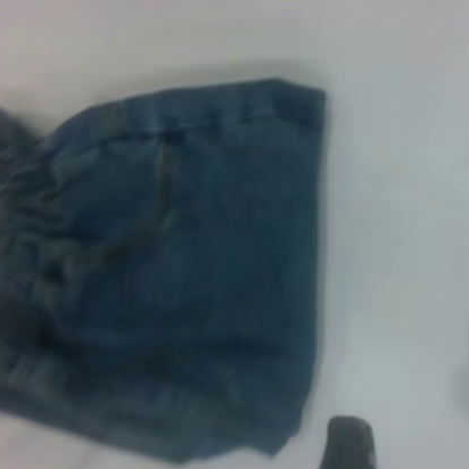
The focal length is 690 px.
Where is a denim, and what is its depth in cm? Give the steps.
Pixel: (125, 266)
Edge pixels: (120, 447), (132, 97)
Apparent span = √((132 - 120)² + (447 - 97)²) = 350 px
True span ≈ 24.0 cm
Depth = focal length · true span / apparent span = 690 · 24.0 / 350 = 47.3 cm
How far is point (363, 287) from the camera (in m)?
0.46
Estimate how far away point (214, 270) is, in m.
0.44
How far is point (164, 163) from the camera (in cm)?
46.0
